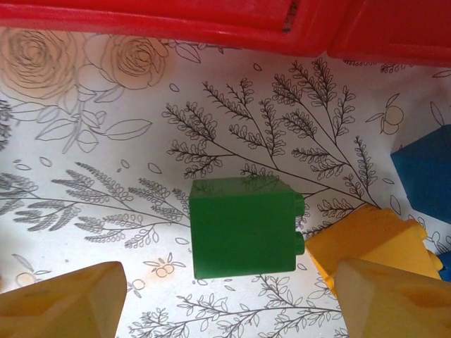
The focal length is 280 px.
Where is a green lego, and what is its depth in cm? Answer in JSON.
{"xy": [243, 227], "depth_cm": 9.9}
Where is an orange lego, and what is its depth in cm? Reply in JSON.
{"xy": [370, 240], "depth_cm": 11.0}
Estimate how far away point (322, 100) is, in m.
0.126
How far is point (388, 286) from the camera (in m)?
0.069
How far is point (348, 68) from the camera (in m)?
0.125
